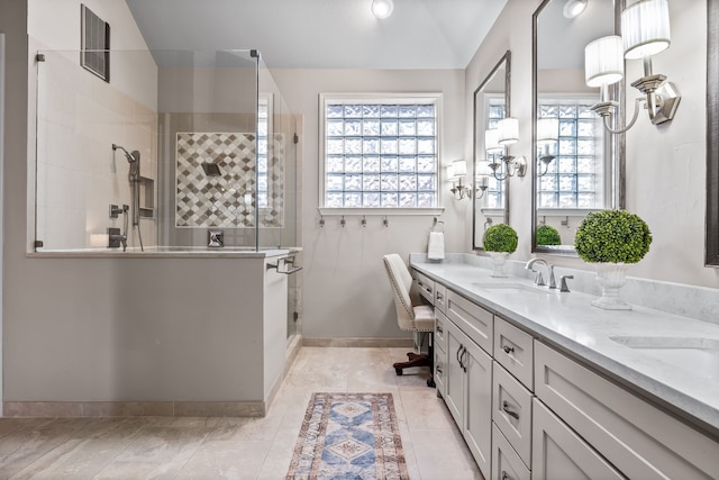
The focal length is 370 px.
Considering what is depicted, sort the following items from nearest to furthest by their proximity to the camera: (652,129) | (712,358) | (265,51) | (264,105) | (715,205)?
(712,358), (715,205), (652,129), (264,105), (265,51)

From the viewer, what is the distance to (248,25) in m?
3.31

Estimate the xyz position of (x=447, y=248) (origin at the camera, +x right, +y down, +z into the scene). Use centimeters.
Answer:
(85, 9, 359)

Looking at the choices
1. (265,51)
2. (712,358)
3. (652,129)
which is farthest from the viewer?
(265,51)

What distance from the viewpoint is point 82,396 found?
212cm

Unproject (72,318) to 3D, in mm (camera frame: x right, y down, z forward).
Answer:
(-1651, 452, 2143)

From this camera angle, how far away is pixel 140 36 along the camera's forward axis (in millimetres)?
3340

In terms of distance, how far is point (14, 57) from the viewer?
211 cm

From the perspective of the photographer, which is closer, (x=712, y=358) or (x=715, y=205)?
(x=712, y=358)

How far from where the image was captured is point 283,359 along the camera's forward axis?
2.70 metres

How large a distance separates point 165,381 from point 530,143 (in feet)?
8.46

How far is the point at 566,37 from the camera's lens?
1875 millimetres

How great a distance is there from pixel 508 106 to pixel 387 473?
2390 millimetres

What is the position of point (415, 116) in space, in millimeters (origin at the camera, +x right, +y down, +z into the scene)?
(546, -1213, 3656)

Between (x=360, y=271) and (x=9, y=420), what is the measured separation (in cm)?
256

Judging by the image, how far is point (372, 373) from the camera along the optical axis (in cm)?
284

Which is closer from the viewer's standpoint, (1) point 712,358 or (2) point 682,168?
(1) point 712,358

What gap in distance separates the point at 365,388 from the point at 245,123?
203 centimetres

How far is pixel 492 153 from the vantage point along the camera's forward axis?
2822 mm

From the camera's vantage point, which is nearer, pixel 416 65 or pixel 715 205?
pixel 715 205

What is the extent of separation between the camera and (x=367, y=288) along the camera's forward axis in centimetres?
358

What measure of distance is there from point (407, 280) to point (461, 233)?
83 centimetres

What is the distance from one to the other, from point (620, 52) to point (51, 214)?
3.01 meters
